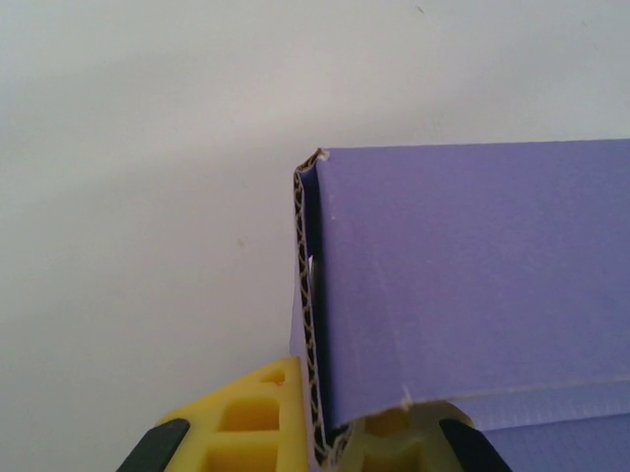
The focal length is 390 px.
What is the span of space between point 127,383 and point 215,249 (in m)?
0.060

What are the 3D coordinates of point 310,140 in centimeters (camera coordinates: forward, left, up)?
(20.3, 0.0, 5.0)

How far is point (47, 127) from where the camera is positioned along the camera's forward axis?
0.171m

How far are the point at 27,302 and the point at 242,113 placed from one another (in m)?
0.127

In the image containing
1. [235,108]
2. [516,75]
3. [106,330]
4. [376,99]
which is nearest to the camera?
[106,330]

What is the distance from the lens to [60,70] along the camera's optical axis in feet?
0.611

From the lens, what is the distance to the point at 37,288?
142mm

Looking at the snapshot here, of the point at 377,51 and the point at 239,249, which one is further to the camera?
the point at 377,51

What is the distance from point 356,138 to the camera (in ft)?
0.694

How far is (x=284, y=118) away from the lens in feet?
0.675

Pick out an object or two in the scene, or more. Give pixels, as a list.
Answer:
- box (472,285)

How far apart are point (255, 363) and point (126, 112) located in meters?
0.133

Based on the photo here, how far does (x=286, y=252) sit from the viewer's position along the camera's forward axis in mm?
171

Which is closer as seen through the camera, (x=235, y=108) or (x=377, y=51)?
(x=235, y=108)

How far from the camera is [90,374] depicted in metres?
0.134

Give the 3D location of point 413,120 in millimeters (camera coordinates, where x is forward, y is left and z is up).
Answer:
(229, -61, 69)

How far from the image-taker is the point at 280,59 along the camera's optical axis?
22.5cm

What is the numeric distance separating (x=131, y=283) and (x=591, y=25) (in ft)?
1.371
